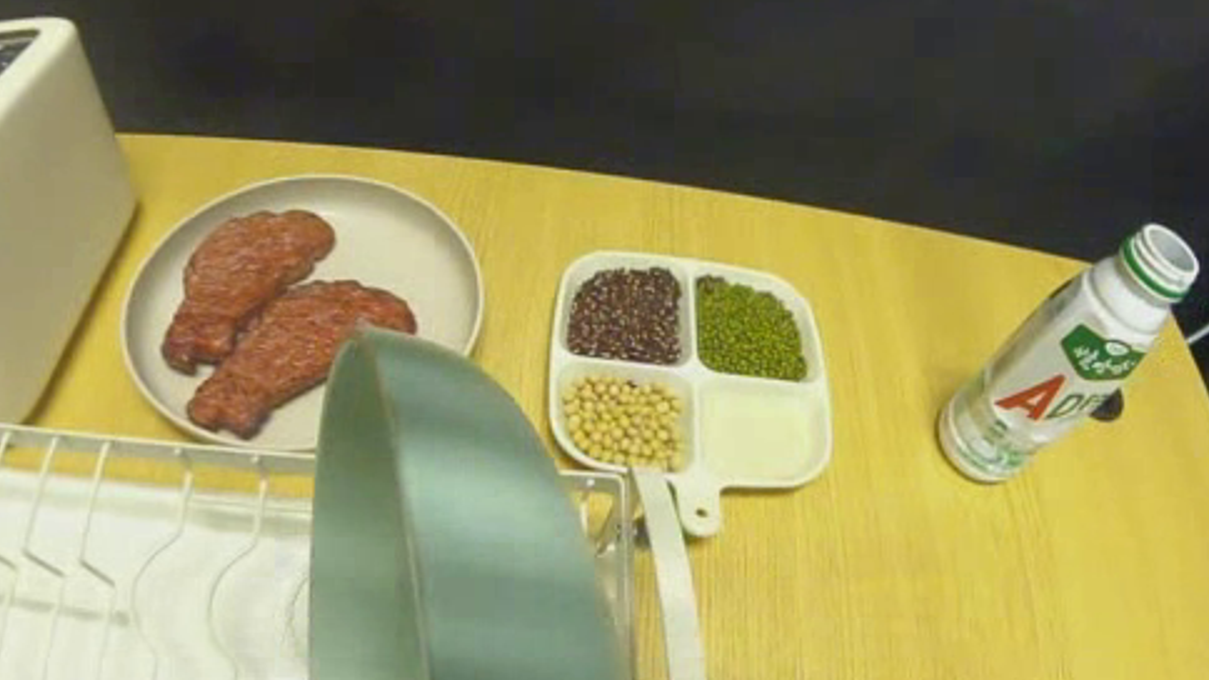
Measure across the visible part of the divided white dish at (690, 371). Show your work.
Actual size ≈ 15.9 cm
Edge pixels: (548, 379), (831, 413)
Size in the image = √((831 − 548)² + (413 − 379)²) = 285 px
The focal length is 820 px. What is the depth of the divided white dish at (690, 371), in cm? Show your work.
Distance from the camera = focal length × actual size ÷ size in the image = 820 × 15.9 ÷ 285 = 45.7 cm
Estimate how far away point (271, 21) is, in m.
0.506
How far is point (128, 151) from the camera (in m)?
0.513
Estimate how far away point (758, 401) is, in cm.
44.2
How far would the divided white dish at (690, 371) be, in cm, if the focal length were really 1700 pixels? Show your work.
Distance from the camera = focal length × actual size ÷ size in the image = 1700 × 15.9 ÷ 285 = 94.8 cm
